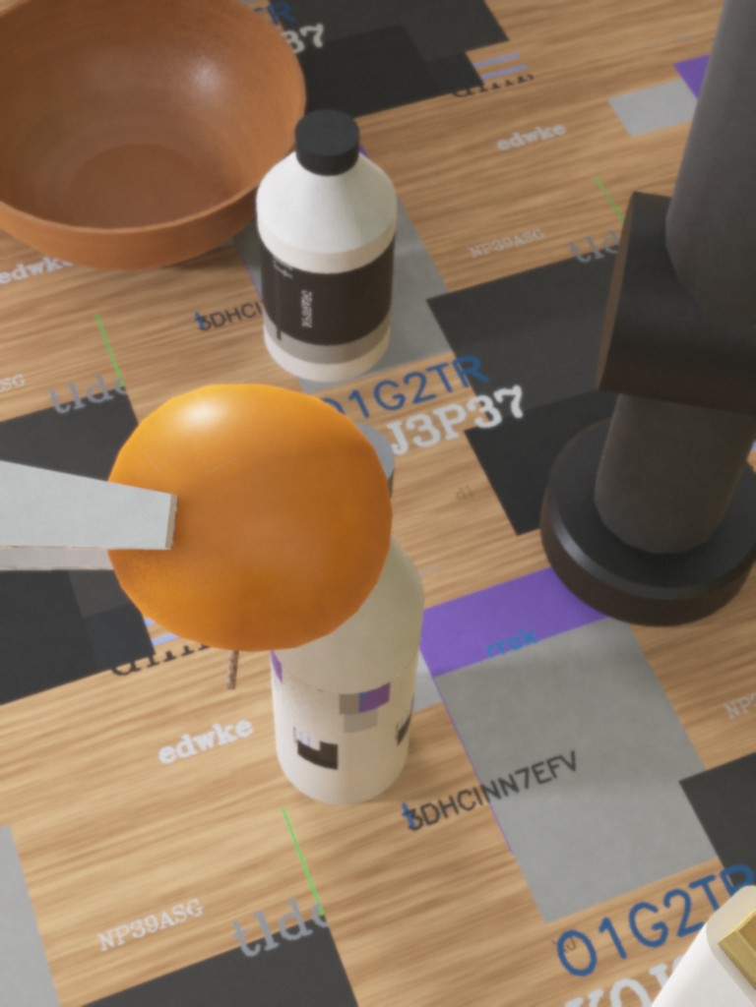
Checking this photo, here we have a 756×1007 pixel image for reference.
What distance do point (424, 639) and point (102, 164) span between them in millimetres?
352

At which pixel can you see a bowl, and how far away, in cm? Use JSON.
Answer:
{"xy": [140, 126], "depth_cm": 89.1}

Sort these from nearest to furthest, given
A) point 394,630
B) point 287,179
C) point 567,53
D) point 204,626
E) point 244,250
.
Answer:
point 204,626 < point 394,630 < point 287,179 < point 244,250 < point 567,53

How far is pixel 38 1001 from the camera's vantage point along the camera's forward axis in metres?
0.63

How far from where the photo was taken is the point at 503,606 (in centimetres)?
73.5

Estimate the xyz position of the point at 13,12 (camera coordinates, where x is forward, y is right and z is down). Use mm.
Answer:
(841, -201, -271)

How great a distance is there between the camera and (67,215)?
33.68 inches

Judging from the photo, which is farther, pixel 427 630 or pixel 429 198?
pixel 429 198

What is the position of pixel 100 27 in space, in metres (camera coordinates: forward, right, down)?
(0.873, -0.159, -0.273)

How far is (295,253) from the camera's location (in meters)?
0.72

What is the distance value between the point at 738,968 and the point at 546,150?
0.68 m

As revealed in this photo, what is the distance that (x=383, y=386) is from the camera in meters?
0.80

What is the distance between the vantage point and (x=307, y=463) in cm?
36.5

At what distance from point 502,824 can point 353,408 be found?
0.24m

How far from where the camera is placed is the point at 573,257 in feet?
2.81

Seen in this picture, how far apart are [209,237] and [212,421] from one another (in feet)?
1.43

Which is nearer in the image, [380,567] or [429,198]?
[380,567]

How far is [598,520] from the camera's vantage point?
28.41 inches
